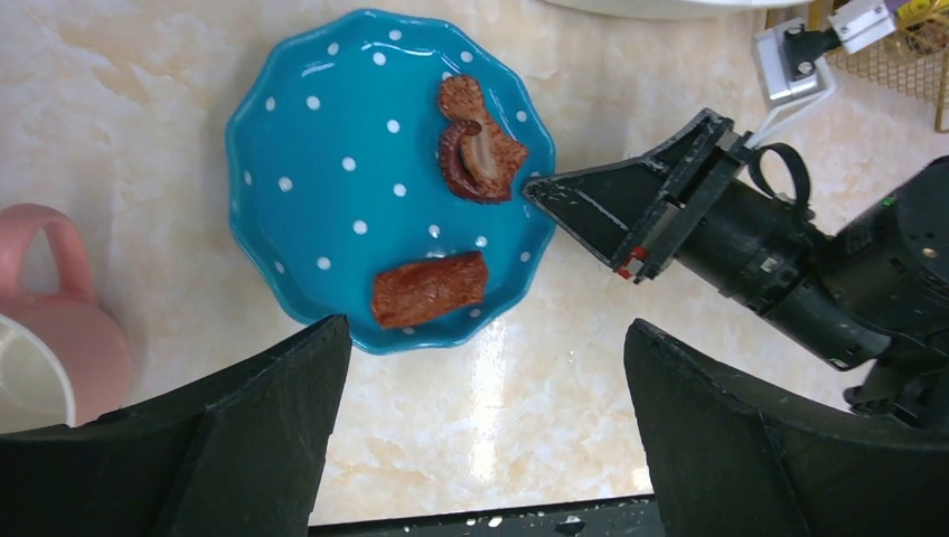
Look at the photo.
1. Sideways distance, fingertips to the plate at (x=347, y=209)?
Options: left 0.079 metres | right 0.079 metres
left 0.079 metres
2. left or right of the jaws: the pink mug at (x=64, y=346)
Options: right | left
left
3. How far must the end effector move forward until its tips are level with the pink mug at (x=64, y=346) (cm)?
0.9 centimetres
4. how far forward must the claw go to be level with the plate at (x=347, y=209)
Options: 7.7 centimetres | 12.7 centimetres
12.7 centimetres
